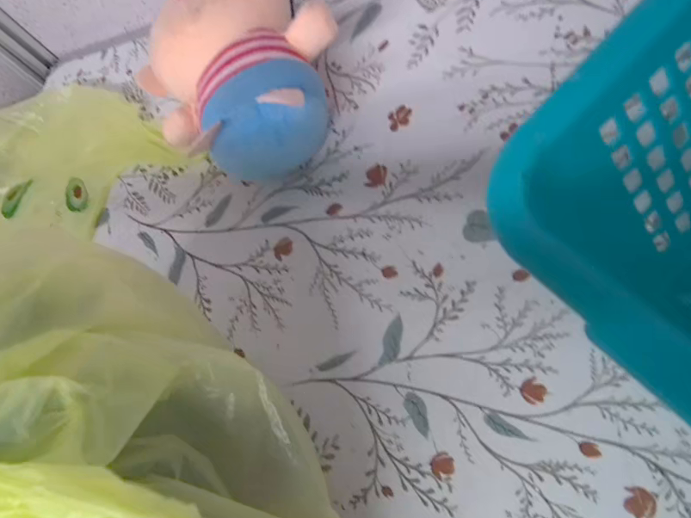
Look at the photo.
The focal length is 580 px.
The depth of the spot at pixel (452, 397) is 311 mm.
The range from the camera to the spot at pixel (299, 306) is 374 mm.
Between the spot at pixel (123, 111) and the spot at pixel (671, 266), the lens is nearest to the spot at pixel (671, 266).
The 3D distance between the spot at pixel (671, 266) and the spot at pixel (299, 306) comes to 188 mm.
